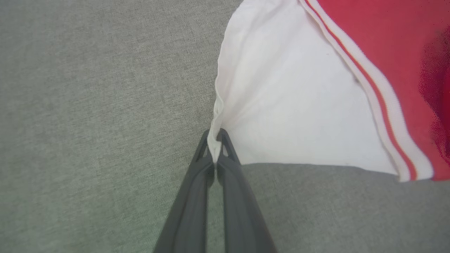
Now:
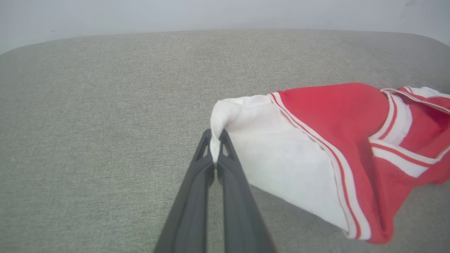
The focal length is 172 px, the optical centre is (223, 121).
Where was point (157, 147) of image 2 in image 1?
[81, 167]
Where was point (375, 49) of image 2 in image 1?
out of view
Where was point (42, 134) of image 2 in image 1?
out of view
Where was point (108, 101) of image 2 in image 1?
out of view
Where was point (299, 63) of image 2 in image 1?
out of view
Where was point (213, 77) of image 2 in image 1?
[150, 17]
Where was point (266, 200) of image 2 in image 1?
[265, 211]
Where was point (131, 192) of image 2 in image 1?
[64, 244]
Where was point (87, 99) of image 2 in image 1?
out of view
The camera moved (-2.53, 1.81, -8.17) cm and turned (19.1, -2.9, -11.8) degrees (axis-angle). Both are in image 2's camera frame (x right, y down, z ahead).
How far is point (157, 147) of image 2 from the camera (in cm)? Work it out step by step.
Same point in image 1: (81, 167)
Lens distortion: small
Without the rotation = (81, 167) rotated by (-19.1, 2.9, 11.8) degrees = (66, 199)
Shift in x = 66 - 157 = -91 px
Pixels from centre = 66 - 223 = -157 px
Depth = (focal length * move right - pixels from centre * move ahead) / shift = (172 * (-2.53) - (-157) * (-8.17)) / (-91) = (-435.16 - 1282.69) / (-91) = -1717.85 / (-91) = 18.9 cm
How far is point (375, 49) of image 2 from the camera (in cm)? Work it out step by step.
Same point in image 1: out of view, so can't triangulate
Depth: about 33.2 cm
